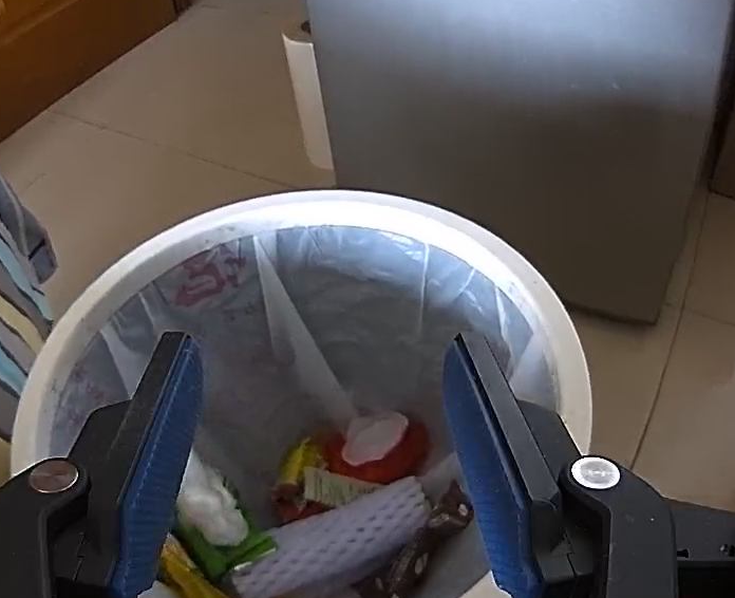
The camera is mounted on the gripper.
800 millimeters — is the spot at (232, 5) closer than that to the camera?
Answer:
no
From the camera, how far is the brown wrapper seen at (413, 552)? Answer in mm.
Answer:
337 millimeters.
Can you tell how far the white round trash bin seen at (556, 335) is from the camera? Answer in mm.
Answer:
Looks like 261 millimeters.
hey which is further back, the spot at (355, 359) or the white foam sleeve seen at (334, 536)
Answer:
the spot at (355, 359)
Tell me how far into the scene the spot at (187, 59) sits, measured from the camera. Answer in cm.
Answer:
148.1 centimeters or so.
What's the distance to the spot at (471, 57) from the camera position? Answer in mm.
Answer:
That's 637 millimeters.
